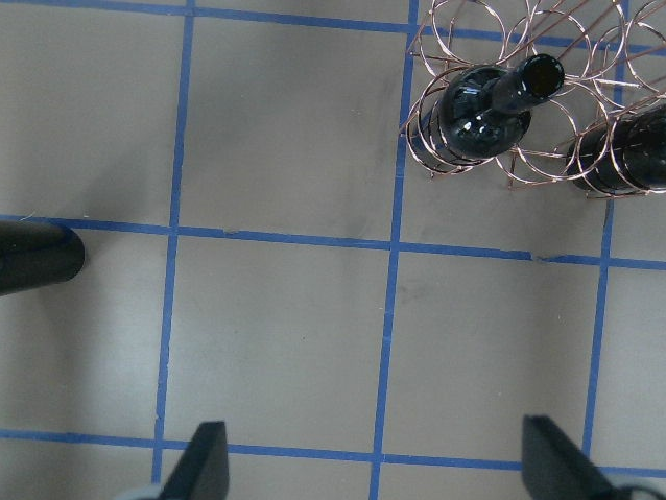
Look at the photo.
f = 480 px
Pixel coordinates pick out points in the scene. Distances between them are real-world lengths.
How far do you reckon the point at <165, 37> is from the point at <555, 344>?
About 55cm, straight-line.
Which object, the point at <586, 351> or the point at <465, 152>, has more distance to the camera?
I'd go with the point at <586, 351>.
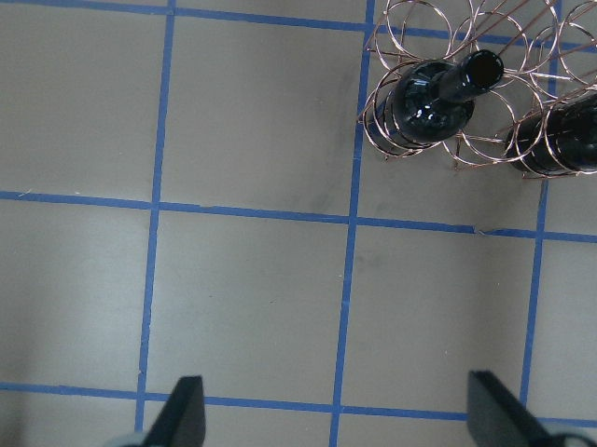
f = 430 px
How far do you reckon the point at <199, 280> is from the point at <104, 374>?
About 17cm, straight-line.
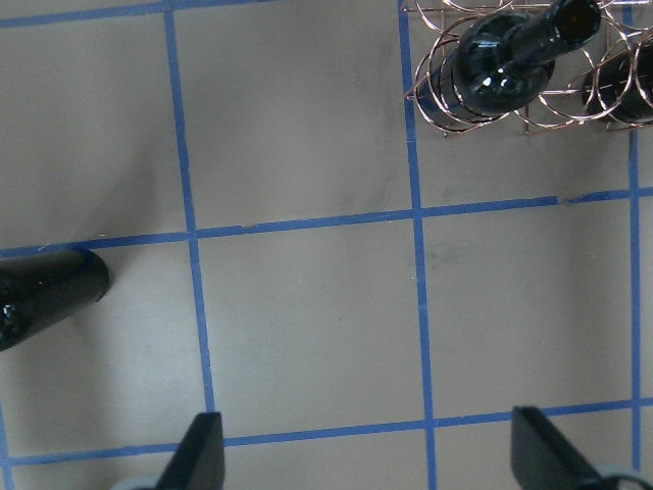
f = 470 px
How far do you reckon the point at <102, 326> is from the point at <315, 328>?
About 23cm, straight-line.
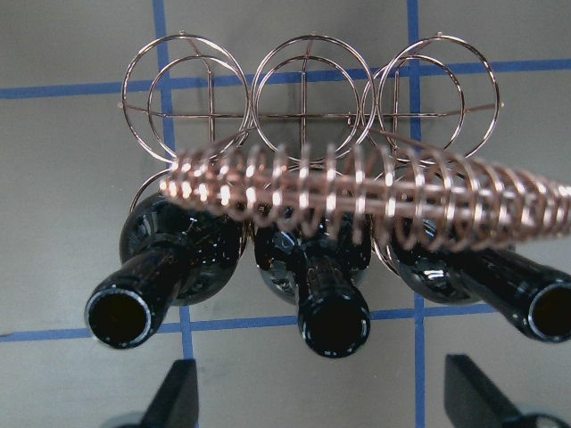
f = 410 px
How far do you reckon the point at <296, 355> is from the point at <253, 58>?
About 29cm, straight-line.
